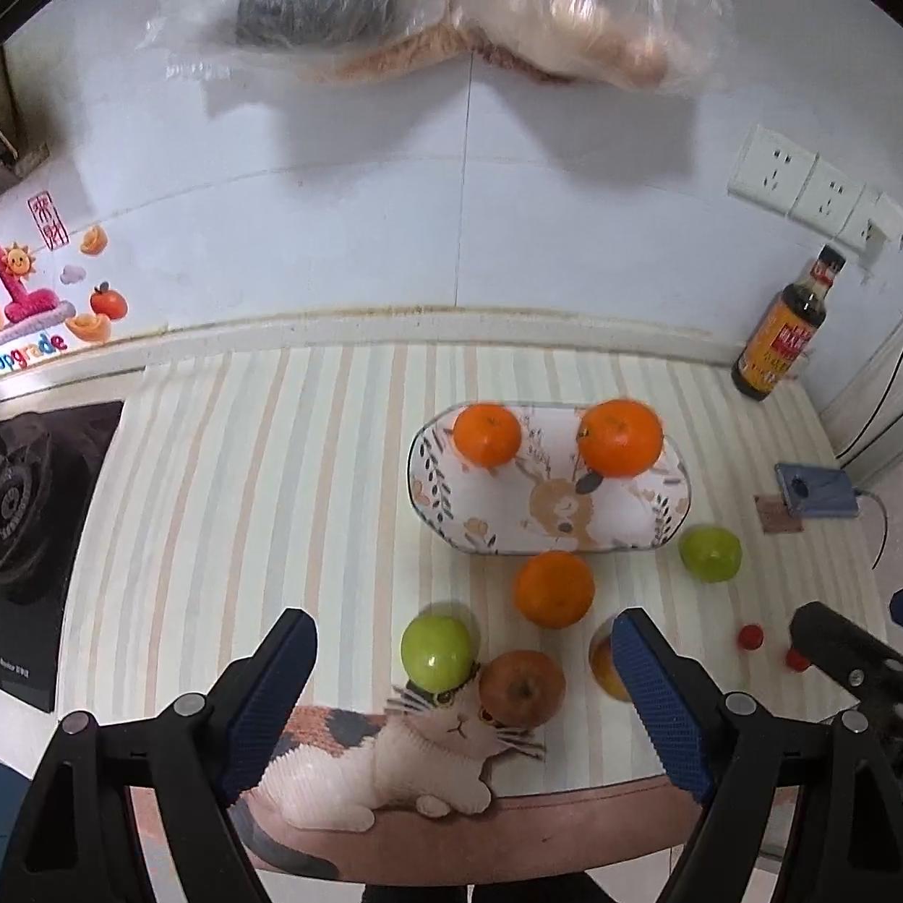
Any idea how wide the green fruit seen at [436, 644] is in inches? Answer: 2.1 in
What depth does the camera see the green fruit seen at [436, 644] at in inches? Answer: 12.3 in
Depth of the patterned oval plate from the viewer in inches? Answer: 16.3 in
